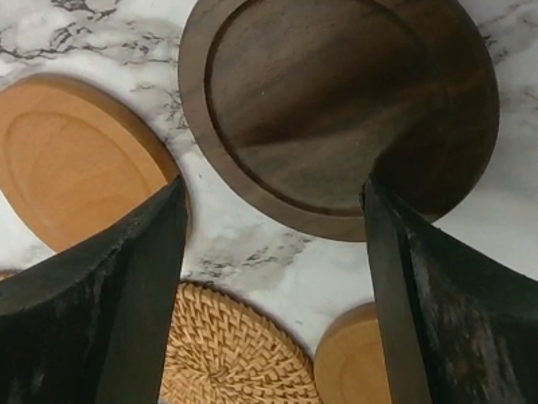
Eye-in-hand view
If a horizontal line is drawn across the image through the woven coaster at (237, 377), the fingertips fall above it.
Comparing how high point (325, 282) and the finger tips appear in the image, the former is lower.
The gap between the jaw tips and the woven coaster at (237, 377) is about 4.7 in.
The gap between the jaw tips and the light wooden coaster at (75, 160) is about 3.5 in.
